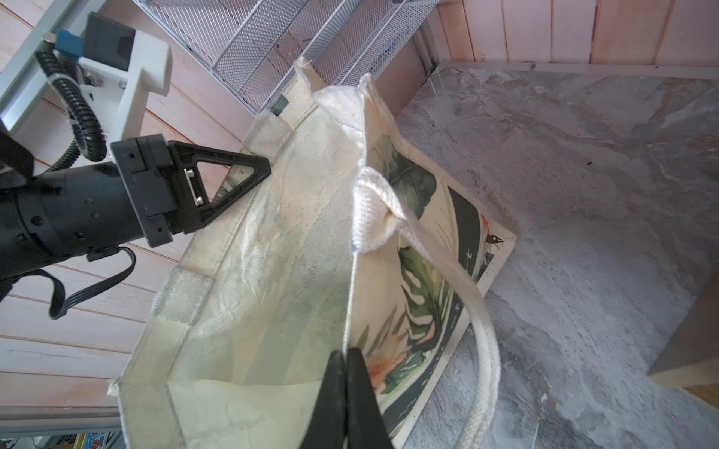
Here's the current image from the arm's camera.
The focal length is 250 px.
what is distance of the surface at (632, 417) to the camera
8.0 inches
the depth at the surface at (114, 352)?
19.9 inches
Estimate the distance that separates the surface at (632, 417) and the surface at (519, 234).
6.6 inches
